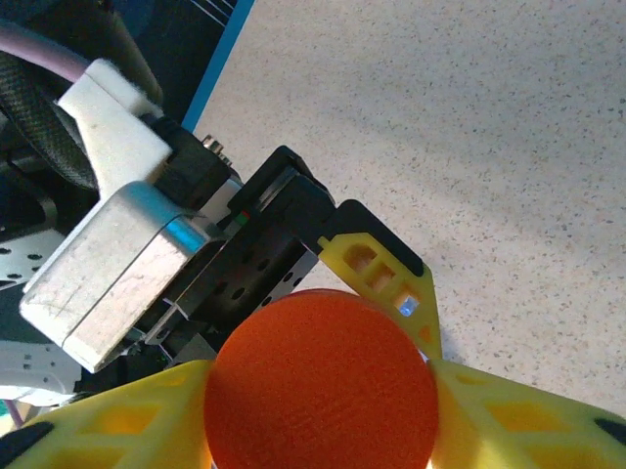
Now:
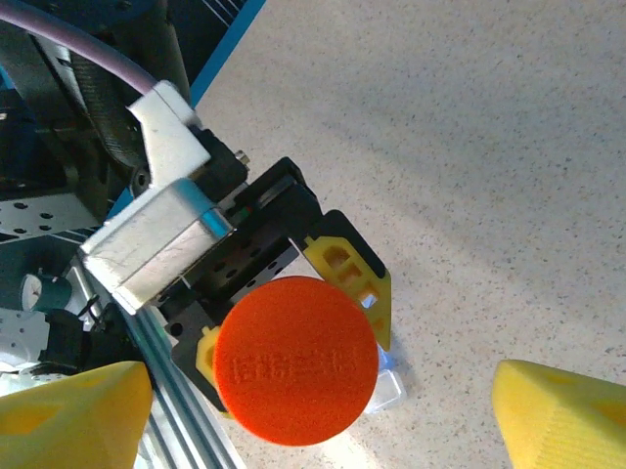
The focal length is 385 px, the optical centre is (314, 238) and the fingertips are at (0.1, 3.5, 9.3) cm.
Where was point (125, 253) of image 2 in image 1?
[68, 293]
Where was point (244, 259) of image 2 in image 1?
[250, 275]
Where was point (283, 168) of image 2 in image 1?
[280, 159]
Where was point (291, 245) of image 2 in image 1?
[307, 250]
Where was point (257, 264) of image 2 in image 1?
[269, 278]
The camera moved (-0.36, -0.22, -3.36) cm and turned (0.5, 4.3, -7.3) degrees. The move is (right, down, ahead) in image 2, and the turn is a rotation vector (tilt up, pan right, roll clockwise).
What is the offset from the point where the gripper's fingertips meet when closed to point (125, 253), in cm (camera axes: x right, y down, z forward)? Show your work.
In image 1: (68, 293)
Lens distortion: small
Corrected for the turn = (68, 293) rotated by (-0.5, -4.3, 7.3) degrees = (19, 264)
Disparity in x = 19 − 125 = -106 px
Pixels from centre = 19 − 314 = -295 px
Depth = (focal length × move right − pixels from centre × move ahead) ÷ disparity = (385 × (-0.36) − (-295) × (-3.36)) ÷ (-106) = (-138.6 − 991.2) ÷ (-106) = -1129.8 ÷ (-106) = 10.7 cm
Right of the camera = (x − centre x) × depth ÷ focal length = (125 − 314) × 10.7 ÷ 385 = -5.3 cm
Down from the camera = (y − centre y) × depth ÷ focal length = (253 − 238) × 10.7 ÷ 385 = 0.4 cm
Offset = (right, down, depth) − fingertips = (-5.3, 0.4, 10.7) − (0.1, 3.5, 9.3) = (-5.4, -3.1, 1.4) cm
Would closing now pinch that exact spot? no
